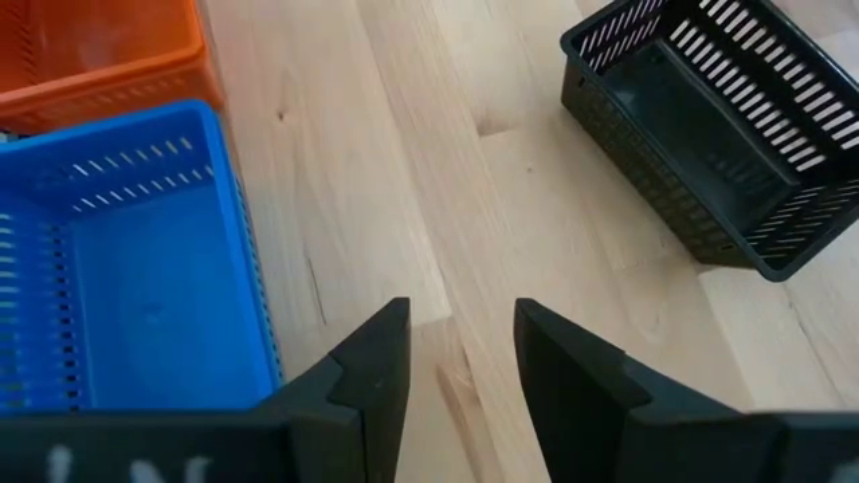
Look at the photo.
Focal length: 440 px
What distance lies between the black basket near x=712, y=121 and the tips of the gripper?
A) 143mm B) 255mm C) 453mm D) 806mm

B

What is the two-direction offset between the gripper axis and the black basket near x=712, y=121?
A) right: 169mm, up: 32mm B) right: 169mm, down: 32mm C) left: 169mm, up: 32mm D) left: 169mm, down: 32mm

A

